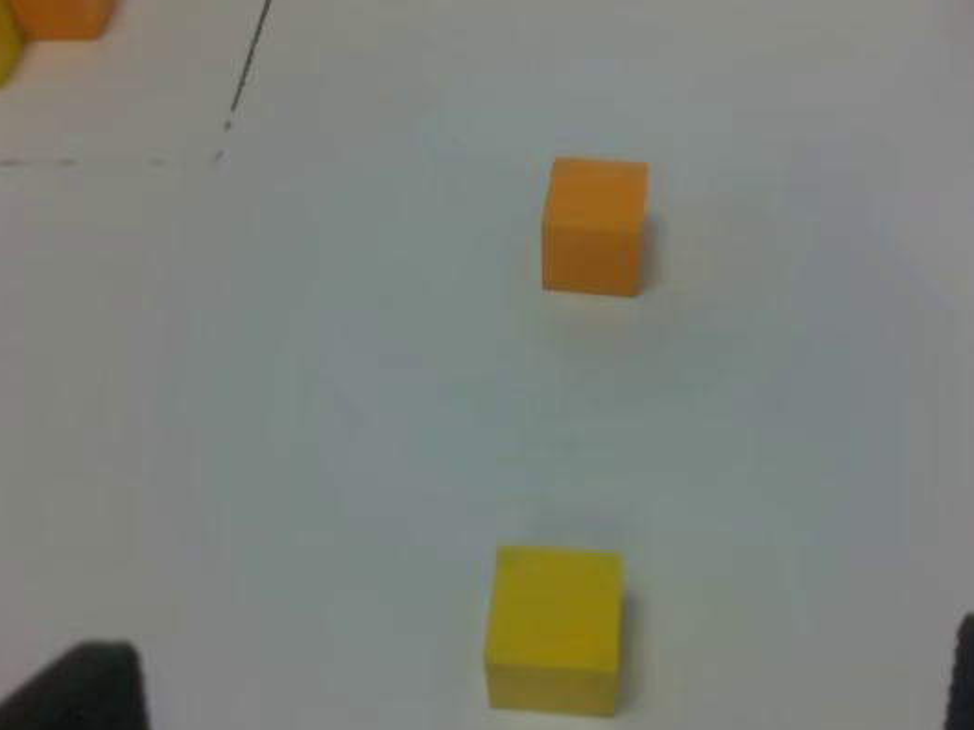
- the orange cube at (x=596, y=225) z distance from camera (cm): 37.1
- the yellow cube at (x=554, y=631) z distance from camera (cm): 28.8
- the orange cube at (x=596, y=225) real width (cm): 3.3
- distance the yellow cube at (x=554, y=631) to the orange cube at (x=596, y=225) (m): 0.144
